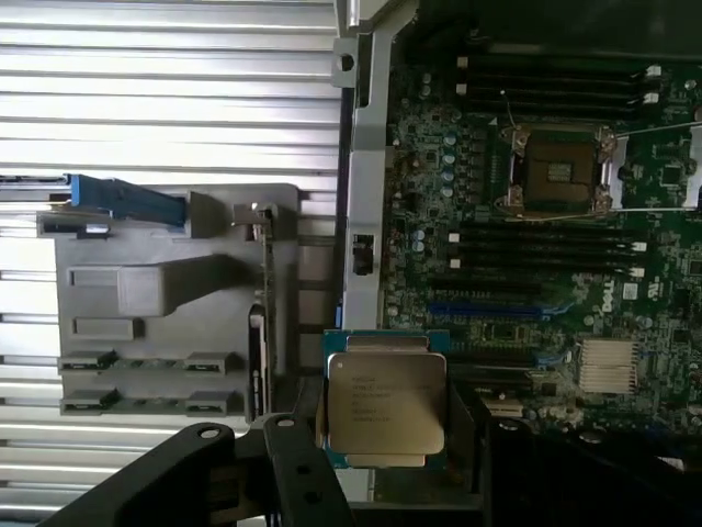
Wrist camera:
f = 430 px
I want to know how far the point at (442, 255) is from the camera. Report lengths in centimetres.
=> 36.0 centimetres, roughly.
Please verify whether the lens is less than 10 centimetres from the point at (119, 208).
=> nope
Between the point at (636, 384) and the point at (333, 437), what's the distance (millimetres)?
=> They're about 339 millimetres apart.
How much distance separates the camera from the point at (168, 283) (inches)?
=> Estimated at 9.7 inches.
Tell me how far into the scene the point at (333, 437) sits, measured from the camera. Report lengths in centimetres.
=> 13.6 centimetres, roughly.
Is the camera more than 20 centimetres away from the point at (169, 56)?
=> yep
